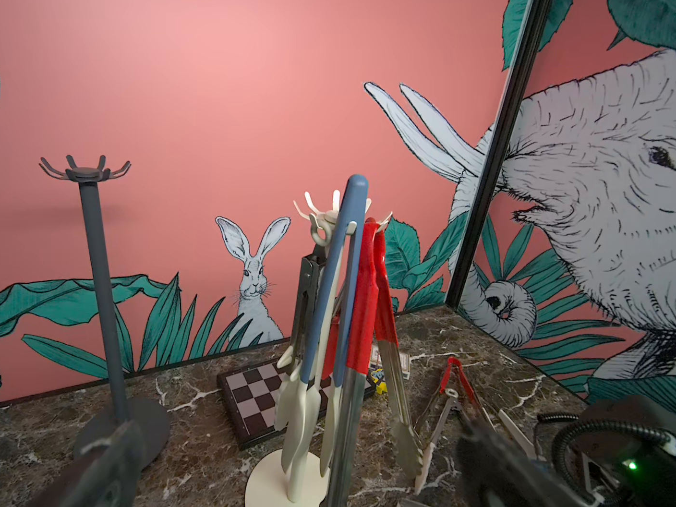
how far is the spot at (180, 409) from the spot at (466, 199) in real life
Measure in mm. Roughly 882 mm.
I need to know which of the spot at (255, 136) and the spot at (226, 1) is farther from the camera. The spot at (255, 136) is more distant.
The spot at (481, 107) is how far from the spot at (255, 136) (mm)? 606 mm or so.
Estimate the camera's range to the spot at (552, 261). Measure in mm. About 873 mm from the camera.
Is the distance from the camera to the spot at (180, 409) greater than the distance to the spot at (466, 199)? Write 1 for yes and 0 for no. 0
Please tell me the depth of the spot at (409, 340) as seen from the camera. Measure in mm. 865 mm, roughly.
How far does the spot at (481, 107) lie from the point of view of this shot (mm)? 883 mm from the camera.
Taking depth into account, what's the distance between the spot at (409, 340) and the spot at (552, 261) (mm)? I'd say 390 mm.
